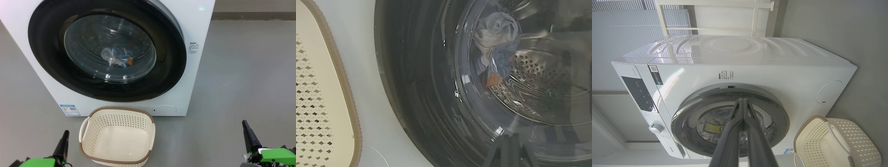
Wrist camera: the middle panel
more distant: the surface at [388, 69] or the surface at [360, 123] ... surface at [360, 123]
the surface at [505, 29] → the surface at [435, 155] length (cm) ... 21.8
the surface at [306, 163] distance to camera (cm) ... 47.7
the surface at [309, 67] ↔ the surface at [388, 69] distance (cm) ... 13.6
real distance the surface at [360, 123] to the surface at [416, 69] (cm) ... 19.2
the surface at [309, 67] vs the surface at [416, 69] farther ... surface at [309, 67]
